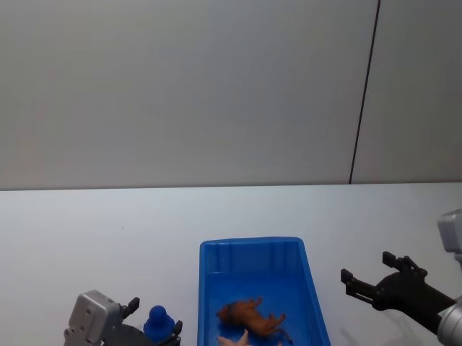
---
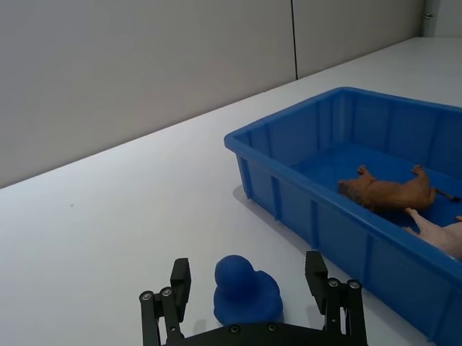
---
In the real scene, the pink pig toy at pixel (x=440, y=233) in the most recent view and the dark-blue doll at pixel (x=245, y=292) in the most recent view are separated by 5.0 inches, point to point.
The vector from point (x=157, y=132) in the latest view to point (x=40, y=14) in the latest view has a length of 8.8 inches.
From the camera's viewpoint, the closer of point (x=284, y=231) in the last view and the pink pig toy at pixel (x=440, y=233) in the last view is the pink pig toy at pixel (x=440, y=233) in the last view.
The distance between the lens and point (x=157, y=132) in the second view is 19.4 inches.
